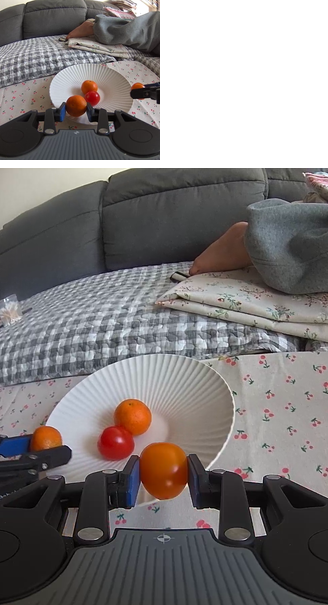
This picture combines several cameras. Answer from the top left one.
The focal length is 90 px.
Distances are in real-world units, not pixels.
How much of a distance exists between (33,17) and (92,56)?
0.667 m

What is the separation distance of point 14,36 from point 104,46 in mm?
726

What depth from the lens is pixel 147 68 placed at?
0.344 m

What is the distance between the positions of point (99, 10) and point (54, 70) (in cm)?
87.1

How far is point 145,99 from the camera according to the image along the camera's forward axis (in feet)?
0.776

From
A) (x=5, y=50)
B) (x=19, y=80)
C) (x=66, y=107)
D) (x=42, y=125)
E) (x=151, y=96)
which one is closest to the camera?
(x=151, y=96)

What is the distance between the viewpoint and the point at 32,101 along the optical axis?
0.222m

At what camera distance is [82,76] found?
0.931ft

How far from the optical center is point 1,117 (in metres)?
0.165

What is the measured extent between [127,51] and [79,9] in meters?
0.607

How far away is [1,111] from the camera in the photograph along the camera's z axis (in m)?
0.179

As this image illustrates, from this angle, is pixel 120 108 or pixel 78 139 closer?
pixel 78 139

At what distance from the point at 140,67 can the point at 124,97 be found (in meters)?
0.245

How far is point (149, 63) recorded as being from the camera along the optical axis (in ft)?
1.169

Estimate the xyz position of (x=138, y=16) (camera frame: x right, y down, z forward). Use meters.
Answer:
(0.360, -0.386, 0.369)

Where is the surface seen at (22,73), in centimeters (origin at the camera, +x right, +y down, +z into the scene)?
(-20.0, -2.4, 27.7)

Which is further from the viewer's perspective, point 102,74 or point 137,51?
point 137,51

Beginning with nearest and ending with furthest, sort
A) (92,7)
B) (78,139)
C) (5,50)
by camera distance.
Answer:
1. (78,139)
2. (5,50)
3. (92,7)

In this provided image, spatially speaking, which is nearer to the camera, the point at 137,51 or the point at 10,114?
the point at 10,114

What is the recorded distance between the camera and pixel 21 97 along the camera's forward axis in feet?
0.750

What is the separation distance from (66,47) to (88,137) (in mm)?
388

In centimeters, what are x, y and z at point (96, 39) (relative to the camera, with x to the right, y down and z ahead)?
(9.9, -24.4, 51.1)

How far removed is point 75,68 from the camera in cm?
29.0
